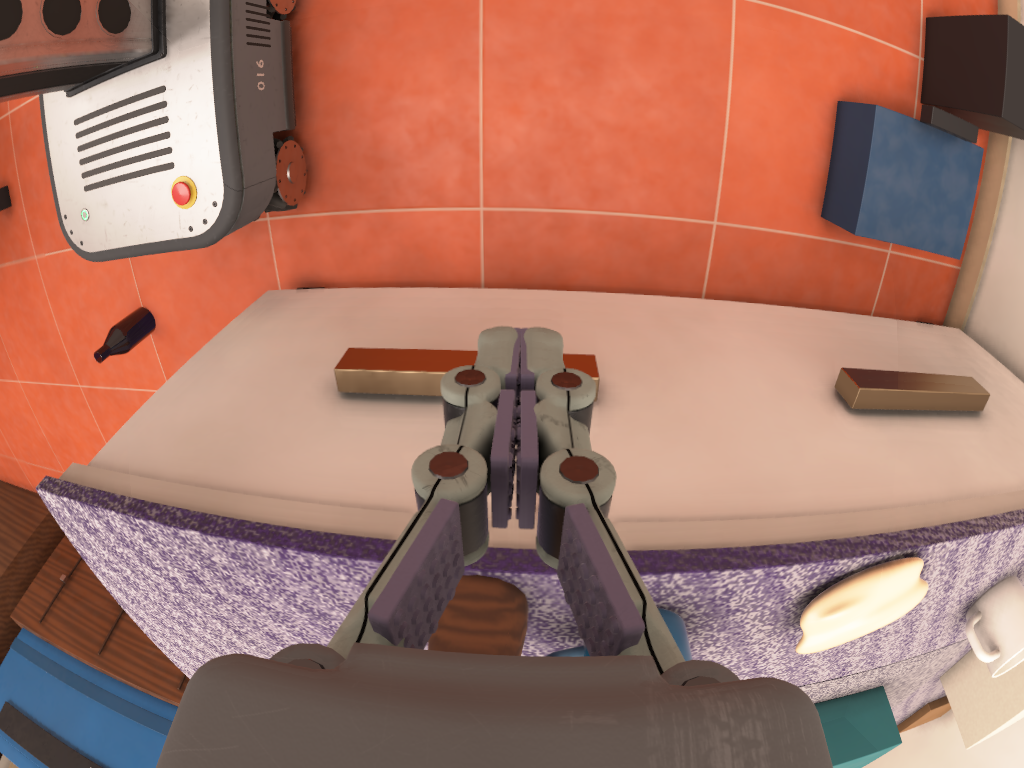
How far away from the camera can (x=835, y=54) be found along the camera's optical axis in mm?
575

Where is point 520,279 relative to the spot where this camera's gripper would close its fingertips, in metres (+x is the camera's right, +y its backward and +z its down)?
(0.013, -0.705, -0.183)

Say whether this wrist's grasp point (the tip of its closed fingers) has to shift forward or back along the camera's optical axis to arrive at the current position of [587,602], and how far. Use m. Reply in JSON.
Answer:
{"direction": "back", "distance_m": 0.060}

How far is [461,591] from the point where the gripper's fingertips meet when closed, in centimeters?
21.4

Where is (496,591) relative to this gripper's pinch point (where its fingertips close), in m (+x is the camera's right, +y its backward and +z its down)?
(-0.012, -0.164, 0.135)

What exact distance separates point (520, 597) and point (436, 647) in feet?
0.224

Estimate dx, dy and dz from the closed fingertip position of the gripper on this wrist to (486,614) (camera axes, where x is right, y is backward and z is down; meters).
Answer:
(-0.018, -0.149, 0.145)

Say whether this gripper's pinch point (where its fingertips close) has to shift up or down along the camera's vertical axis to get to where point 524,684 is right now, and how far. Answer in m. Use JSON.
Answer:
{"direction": "down", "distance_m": 0.033}

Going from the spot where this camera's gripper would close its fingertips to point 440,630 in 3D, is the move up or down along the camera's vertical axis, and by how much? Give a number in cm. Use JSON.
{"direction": "down", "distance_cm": 15.7}

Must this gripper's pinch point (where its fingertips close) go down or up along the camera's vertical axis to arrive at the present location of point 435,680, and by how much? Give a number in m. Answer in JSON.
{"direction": "down", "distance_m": 0.033}

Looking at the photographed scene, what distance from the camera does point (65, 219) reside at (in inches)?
21.30

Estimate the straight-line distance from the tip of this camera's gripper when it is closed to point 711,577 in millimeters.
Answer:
256

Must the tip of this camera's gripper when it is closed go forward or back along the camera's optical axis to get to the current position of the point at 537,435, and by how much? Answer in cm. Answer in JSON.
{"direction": "back", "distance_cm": 3.5}

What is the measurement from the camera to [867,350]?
639mm

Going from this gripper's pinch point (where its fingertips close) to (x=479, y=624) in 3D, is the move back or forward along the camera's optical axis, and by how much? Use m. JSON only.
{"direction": "forward", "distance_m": 0.143}

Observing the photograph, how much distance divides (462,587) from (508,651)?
2.08 inches

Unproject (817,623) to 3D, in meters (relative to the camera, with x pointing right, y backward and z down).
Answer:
(0.239, -0.302, 0.188)

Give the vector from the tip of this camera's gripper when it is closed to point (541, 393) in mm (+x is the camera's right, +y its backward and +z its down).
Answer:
(5, 22, 1)

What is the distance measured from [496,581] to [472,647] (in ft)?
0.169

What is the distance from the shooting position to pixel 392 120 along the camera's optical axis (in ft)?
2.309
